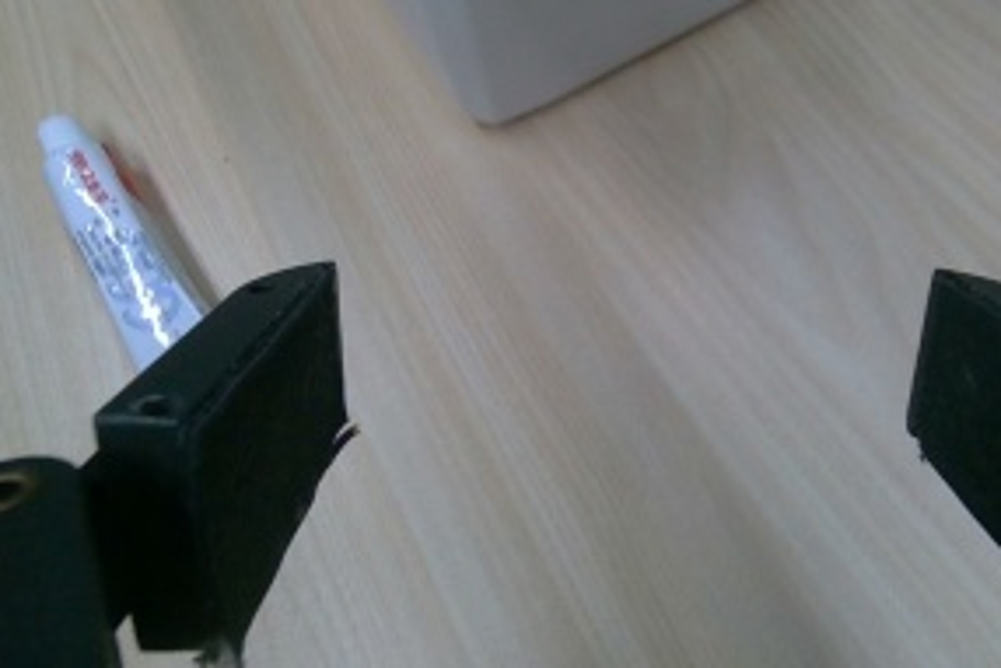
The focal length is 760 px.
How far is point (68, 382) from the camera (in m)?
0.226
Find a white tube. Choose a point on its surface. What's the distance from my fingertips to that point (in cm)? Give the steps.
Where the fingertips would meet: pixel (612, 292), depth ≈ 11.2 cm
White tube: pixel (148, 292), depth ≈ 21.9 cm
Ahead = object depth - fingertip depth = 21.9 - 11.2 = 10.7 cm
Right of the fingertips ≈ -12.5 cm
Down from the fingertips ≈ 0.6 cm
Total distance = sqrt(ahead^2 + right^2 + down^2) = sqrt(10.7^2 + (-12.5)^2 + 0.6^2) = 16.5 cm
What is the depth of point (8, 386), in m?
0.227
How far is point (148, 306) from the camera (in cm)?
21.7
